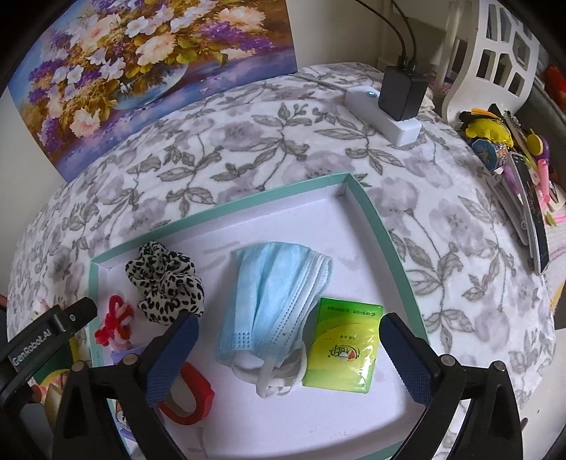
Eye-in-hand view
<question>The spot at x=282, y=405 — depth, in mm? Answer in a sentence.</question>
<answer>Relative to the camera, the spot at x=282, y=405 sits at a depth of 137 millimetres.</answer>
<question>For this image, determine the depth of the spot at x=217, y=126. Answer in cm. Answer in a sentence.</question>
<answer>From the lens, the spot at x=217, y=126 is about 26.8 centimetres away.</answer>
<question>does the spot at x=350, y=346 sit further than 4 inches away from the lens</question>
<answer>Yes</answer>
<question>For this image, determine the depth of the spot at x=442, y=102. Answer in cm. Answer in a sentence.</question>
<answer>Relative to the camera, the spot at x=442, y=102 sits at a depth of 25.6 centimetres.</answer>
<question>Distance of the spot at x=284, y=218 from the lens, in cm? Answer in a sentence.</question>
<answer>In camera coordinates, the spot at x=284, y=218 has a depth of 19.7 centimetres.</answer>
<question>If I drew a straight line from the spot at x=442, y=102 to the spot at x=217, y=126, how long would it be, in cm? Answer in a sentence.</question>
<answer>The 3D distance between the spot at x=442, y=102 and the spot at x=217, y=126 comes to 40.2 centimetres.</answer>
